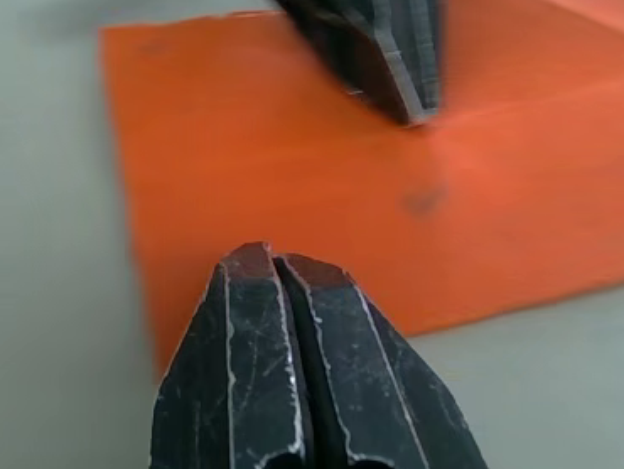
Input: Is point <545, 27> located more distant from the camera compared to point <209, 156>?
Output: Yes.
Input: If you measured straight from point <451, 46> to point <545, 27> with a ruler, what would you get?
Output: 2.1 centimeters
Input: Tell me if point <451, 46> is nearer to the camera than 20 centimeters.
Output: Yes.
